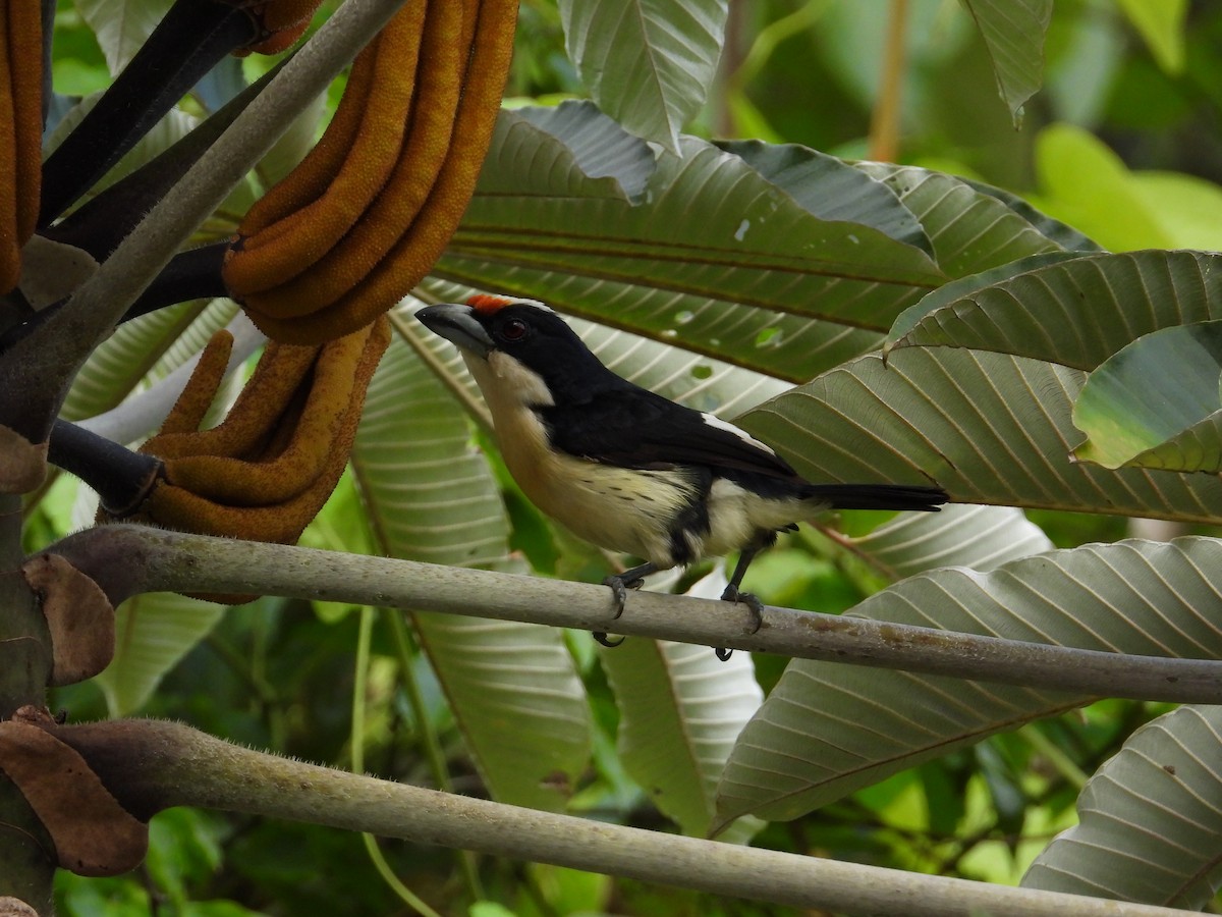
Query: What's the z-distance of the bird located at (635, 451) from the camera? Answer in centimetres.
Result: 75.2 centimetres.
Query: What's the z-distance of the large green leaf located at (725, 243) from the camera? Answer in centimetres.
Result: 68.8 centimetres.
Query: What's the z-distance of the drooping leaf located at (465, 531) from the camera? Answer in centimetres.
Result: 81.3 centimetres.
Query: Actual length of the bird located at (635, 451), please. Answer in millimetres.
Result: 178 millimetres.
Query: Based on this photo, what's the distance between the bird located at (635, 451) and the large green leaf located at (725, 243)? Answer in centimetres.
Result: 9.2 centimetres.
